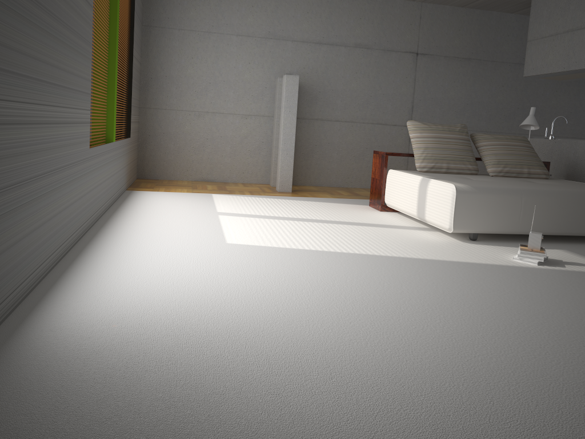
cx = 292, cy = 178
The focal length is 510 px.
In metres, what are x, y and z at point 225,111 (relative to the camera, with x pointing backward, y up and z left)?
(-7.96, 1.06, 1.05)

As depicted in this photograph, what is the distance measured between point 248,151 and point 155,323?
5.89 m

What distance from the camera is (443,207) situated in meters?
4.66

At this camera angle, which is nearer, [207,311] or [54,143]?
[207,311]

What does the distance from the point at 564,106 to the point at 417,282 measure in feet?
24.5

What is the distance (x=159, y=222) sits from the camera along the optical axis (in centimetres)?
460

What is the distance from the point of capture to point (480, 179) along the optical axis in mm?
5441

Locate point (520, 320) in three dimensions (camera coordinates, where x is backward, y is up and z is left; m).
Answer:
(-2.65, -0.74, -1.19)

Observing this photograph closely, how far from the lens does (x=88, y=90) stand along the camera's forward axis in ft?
12.5

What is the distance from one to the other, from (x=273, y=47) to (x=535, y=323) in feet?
20.5

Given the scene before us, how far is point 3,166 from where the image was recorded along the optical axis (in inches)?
83.9

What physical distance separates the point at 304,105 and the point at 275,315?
6.00 metres

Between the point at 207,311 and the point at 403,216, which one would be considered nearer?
the point at 207,311

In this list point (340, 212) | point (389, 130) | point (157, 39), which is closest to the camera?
point (340, 212)

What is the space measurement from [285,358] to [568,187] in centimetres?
418

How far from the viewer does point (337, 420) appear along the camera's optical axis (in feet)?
5.33

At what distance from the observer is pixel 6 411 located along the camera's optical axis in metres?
1.56

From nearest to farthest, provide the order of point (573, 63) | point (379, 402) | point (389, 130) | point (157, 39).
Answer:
point (379, 402) → point (573, 63) → point (157, 39) → point (389, 130)

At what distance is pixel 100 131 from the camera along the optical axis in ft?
16.9

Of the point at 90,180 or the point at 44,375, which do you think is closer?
the point at 44,375

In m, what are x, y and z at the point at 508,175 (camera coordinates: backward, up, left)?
(-5.89, 0.05, -2.52)

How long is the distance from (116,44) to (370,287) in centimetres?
364

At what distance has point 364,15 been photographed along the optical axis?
8220 millimetres
